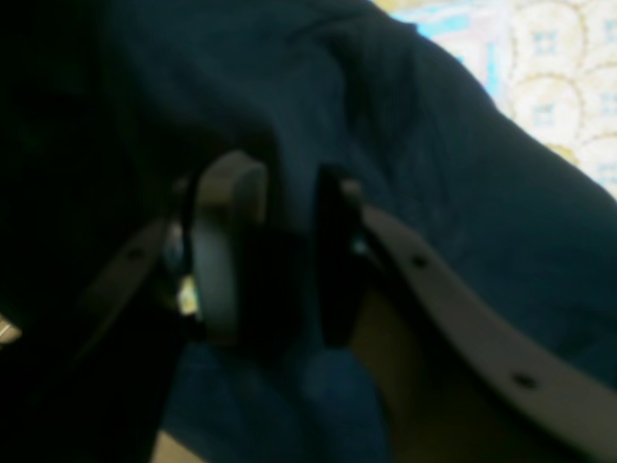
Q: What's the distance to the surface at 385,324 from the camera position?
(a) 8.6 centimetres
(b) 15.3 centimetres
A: a
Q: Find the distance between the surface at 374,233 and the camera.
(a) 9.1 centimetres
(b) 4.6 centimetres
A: a
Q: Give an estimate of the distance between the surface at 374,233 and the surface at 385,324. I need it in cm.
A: 1.9 centimetres
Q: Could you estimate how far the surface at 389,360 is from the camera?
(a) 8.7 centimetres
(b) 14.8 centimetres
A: a
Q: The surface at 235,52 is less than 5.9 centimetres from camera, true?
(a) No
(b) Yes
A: a
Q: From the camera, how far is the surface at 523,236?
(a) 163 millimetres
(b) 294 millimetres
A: a
